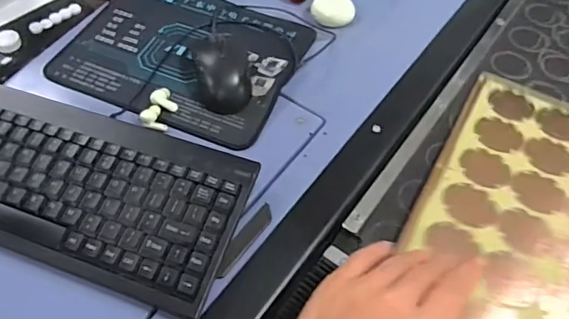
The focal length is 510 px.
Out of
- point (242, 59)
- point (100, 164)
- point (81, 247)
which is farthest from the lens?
point (242, 59)

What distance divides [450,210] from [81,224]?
12.40 inches

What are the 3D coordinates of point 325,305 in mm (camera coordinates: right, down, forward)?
(26, 95, 342)

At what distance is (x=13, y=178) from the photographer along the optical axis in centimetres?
42.9

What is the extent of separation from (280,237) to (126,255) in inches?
5.17

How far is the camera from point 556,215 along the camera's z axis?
46.7 centimetres

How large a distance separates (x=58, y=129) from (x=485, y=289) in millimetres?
393

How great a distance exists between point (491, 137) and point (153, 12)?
1.329 ft

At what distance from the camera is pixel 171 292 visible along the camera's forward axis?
0.39 m

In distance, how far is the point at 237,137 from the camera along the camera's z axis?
1.626 ft

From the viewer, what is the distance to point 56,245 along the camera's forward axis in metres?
0.40

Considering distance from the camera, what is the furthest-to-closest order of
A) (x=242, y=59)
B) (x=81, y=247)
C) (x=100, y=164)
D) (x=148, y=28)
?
(x=148, y=28) > (x=242, y=59) > (x=100, y=164) > (x=81, y=247)

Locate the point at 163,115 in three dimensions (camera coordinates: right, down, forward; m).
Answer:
(-0.124, -0.045, 0.506)

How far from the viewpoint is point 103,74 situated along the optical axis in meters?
0.54

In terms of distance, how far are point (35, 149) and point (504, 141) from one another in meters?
0.44

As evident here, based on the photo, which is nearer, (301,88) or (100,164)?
(100,164)

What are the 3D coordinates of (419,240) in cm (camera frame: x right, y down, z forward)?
(10.8, 6.6, 43.2)

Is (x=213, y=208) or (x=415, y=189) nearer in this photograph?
(x=213, y=208)

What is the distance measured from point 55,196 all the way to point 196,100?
0.567 feet

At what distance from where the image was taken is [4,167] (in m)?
0.43

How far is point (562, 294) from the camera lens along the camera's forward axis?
425 mm

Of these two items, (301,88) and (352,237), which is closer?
(352,237)

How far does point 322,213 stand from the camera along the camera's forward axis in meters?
0.46
